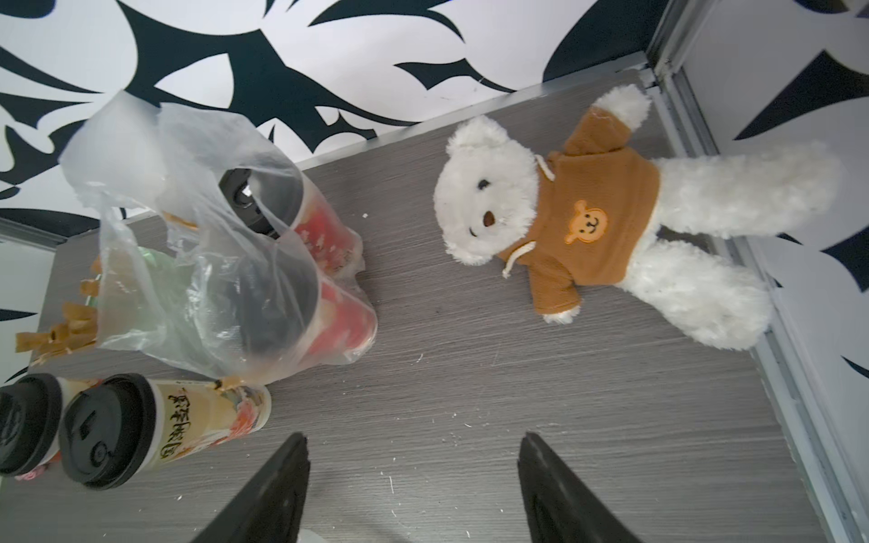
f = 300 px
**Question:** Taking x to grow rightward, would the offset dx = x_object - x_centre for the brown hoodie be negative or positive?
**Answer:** Positive.

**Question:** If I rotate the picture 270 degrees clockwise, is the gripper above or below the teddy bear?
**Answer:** Below.

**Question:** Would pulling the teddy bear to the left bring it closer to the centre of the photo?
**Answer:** Yes.

